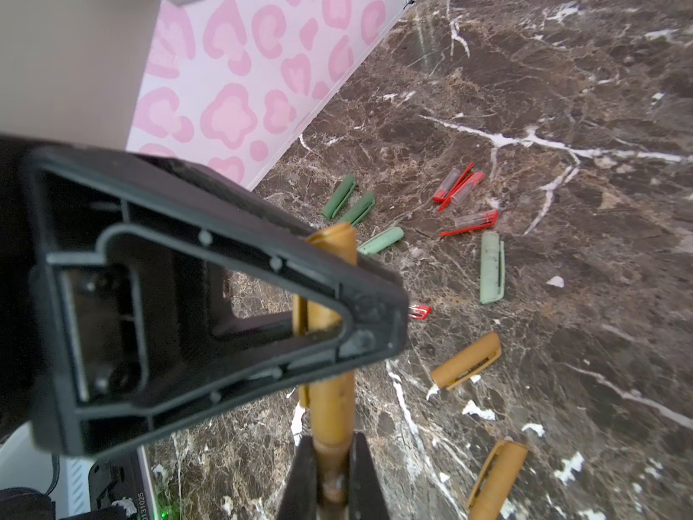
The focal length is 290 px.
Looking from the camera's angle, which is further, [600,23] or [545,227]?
[600,23]

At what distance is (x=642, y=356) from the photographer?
0.664ft

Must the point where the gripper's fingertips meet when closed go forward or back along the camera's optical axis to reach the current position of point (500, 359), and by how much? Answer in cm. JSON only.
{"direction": "forward", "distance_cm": 13.7}

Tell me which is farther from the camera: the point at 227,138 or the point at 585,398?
the point at 227,138

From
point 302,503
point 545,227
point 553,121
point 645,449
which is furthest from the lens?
point 553,121

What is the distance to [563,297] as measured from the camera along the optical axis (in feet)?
0.761

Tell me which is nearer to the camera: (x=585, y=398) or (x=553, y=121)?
(x=585, y=398)

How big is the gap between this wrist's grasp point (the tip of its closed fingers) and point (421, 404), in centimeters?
17.0

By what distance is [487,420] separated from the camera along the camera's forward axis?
220 millimetres

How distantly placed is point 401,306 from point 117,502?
0.423 meters

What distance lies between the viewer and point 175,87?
1.259 ft

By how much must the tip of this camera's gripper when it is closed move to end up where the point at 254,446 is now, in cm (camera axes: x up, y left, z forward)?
(-12.1, 8.5, 18.7)

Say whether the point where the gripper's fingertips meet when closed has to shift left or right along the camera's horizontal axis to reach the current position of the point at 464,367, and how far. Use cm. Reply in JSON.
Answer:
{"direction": "right", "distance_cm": 9.5}

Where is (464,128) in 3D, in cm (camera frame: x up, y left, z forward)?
(13.4, -12.7, 32.7)

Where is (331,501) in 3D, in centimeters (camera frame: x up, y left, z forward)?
(-6.1, 0.4, 7.9)

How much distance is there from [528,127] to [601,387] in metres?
0.221

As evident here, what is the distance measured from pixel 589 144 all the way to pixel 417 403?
25.6 centimetres

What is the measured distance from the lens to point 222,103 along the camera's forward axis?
0.430 m

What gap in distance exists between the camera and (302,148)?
1.406ft

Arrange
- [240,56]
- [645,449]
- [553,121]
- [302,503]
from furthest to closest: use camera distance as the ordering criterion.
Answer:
[240,56]
[553,121]
[645,449]
[302,503]

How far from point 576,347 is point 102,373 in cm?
26.9

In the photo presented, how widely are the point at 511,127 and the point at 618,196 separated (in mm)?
110

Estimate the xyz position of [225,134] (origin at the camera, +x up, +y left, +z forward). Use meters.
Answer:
(0.187, 0.195, 0.455)

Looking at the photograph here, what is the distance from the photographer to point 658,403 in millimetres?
192

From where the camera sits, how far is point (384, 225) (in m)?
0.321

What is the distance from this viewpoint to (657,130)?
252mm

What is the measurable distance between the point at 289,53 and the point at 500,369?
1.600ft
